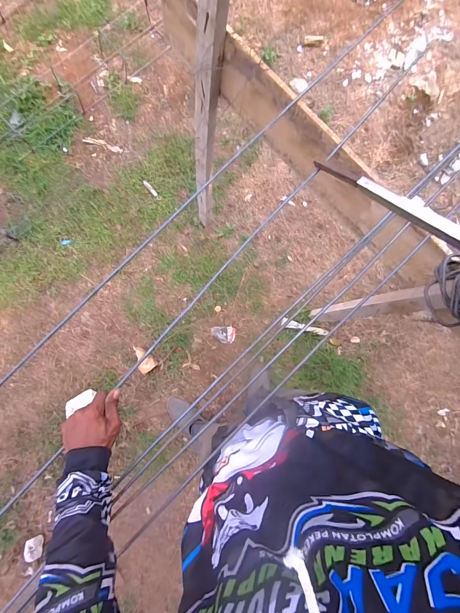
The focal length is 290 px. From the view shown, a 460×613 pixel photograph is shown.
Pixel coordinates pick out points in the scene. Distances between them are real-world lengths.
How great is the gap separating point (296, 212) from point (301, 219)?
0.043 meters

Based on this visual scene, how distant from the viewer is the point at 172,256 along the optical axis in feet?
4.506

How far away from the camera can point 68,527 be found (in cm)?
37.7

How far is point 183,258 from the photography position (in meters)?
1.370

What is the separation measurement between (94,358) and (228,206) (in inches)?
37.21

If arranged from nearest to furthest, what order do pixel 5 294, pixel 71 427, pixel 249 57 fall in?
pixel 71 427 < pixel 249 57 < pixel 5 294

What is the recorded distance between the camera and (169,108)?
143.8 cm

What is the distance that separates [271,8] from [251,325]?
1.637 meters

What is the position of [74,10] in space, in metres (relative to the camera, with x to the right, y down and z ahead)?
(-0.774, -1.473, 1.431)

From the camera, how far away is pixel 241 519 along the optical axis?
290mm

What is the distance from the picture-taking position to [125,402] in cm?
126.6

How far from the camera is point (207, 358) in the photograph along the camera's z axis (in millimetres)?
1317

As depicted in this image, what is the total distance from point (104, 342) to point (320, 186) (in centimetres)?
108.8

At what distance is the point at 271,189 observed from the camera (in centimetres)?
143.7

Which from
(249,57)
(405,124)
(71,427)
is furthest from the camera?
(405,124)

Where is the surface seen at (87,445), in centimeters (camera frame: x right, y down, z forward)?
(-22.3, 21.7, 45.0)

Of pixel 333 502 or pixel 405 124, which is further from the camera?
pixel 405 124

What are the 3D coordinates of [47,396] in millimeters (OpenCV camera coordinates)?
(-796, 390, 1253)

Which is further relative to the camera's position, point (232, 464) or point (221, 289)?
point (221, 289)

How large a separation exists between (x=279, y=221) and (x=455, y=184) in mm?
950

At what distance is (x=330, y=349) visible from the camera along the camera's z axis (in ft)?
4.270

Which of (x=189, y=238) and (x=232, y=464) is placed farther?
(x=189, y=238)

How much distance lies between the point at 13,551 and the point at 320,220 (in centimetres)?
194.7
